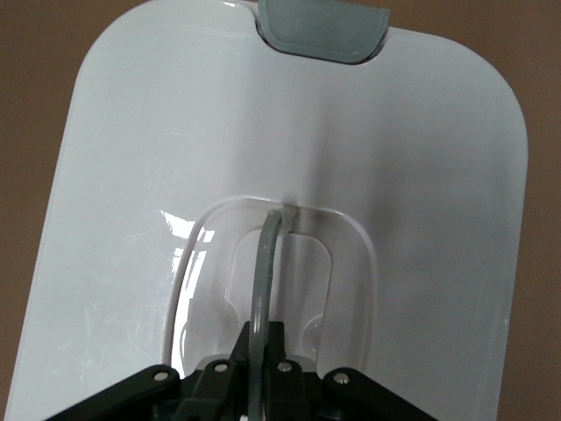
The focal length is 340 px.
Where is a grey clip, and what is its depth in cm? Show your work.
Location: (337, 31)
Edge pixels: (259, 17), (382, 39)
Apparent size = sqrt((382 - 259)^2 + (39 - 17)^2) = 125 px
Physical size: about 6.1 cm
Depth = focal length * physical size / apparent size = 340 * 6.1 / 125 = 16.6 cm
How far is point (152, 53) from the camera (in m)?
0.169
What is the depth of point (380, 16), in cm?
16.1
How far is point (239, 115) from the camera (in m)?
0.169
